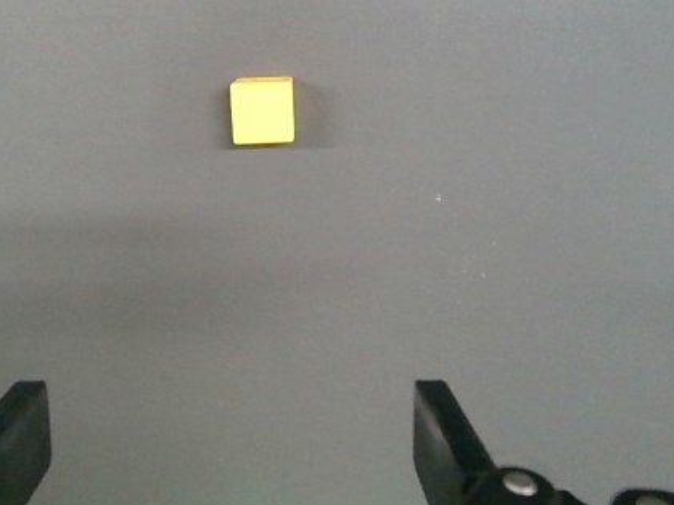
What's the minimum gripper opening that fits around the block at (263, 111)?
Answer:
5.3 centimetres
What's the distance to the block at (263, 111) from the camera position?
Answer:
51.0 centimetres
